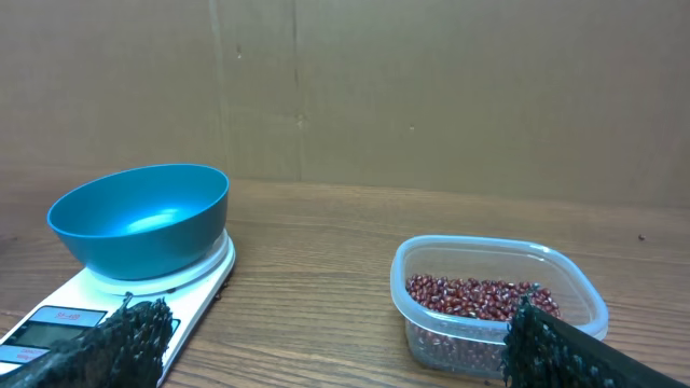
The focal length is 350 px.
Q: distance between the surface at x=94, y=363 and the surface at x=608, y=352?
roughly 0.099 m
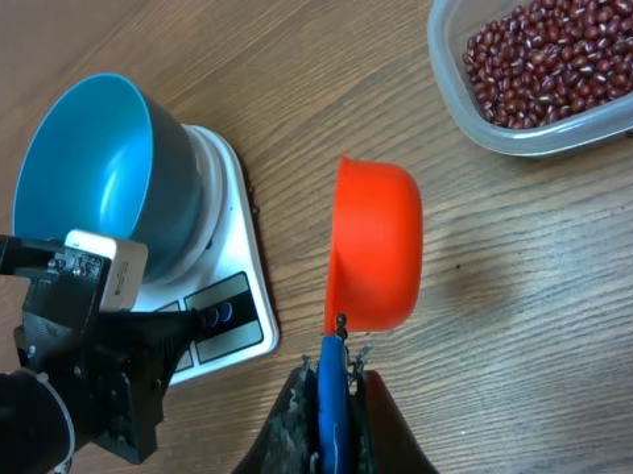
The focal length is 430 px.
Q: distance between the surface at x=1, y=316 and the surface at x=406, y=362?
roughly 0.521 m
